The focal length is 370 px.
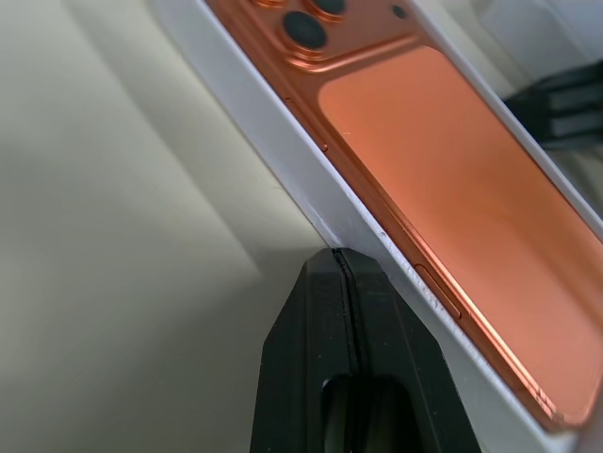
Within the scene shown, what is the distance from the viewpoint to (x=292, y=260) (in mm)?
97

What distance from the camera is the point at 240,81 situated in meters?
0.102

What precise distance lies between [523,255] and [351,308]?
0.065 metres

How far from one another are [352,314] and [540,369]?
57 millimetres

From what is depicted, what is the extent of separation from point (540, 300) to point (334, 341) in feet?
0.231

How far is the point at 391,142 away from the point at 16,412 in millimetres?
101

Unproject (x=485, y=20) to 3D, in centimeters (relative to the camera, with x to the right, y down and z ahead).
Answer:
(10.4, -11.8, 20.9)

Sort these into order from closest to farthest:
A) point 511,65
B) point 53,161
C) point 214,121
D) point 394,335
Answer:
point 394,335, point 53,161, point 214,121, point 511,65

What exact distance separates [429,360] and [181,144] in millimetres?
80

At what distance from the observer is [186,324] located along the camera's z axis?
0.083m

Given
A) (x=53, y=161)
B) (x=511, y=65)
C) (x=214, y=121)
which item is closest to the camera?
(x=53, y=161)

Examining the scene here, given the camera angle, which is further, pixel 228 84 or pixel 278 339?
pixel 228 84

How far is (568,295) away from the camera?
10.3 cm

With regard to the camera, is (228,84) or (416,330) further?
(228,84)

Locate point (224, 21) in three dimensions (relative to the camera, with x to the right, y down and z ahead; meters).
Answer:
(-0.021, -0.055, 0.098)

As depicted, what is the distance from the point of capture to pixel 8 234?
7.6 cm

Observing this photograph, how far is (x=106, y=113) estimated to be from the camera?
3.76 inches

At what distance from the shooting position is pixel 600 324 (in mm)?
101

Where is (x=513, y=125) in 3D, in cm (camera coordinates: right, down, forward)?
(7.3, -3.6, 12.7)

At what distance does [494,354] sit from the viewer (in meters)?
0.087

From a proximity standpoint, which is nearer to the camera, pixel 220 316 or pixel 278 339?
pixel 278 339

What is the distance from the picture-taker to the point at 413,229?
0.092 meters

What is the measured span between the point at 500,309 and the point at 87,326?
0.314ft
